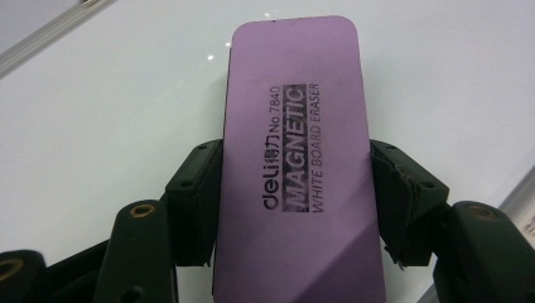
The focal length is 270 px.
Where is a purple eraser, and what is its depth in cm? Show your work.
Pixel: (298, 250)
Opposite edges: (223, 159), (370, 159)
Apparent size = 370 - 223 = 147 px
True size: about 4.4 cm
Depth = focal length * true size / apparent size = 270 * 4.4 / 147 = 8.1 cm
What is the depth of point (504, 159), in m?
0.115
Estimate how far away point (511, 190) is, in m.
0.109
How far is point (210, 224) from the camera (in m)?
0.075
